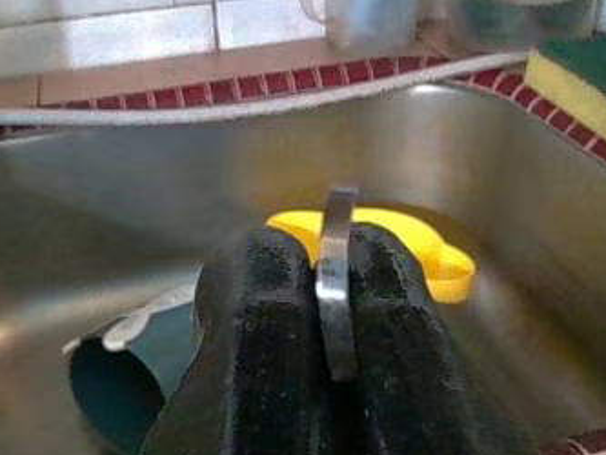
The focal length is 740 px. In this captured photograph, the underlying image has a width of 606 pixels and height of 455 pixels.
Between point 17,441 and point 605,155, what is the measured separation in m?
0.384

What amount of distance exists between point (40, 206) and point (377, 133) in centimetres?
24.2

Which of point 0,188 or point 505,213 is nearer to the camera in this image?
point 0,188

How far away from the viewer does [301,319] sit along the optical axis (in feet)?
0.249

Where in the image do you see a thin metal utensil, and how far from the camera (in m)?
(339, 281), 0.081 m

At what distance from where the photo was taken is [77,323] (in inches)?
19.89

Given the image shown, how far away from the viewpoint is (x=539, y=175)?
47.0 centimetres

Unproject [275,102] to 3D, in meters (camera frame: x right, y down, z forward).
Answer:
(-0.018, -0.084, 0.491)

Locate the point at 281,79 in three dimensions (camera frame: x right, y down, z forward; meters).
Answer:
(-0.016, -0.105, 0.516)

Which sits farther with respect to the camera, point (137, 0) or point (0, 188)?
point (137, 0)

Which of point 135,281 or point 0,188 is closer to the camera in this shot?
point 0,188

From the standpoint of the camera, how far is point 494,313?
20.11 inches

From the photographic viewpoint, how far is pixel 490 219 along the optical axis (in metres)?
0.524

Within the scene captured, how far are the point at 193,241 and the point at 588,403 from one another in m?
0.283

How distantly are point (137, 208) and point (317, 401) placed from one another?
0.460m

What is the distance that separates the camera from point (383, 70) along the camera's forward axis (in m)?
0.529

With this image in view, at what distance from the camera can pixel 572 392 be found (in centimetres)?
45.0

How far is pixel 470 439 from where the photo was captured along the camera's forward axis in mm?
63
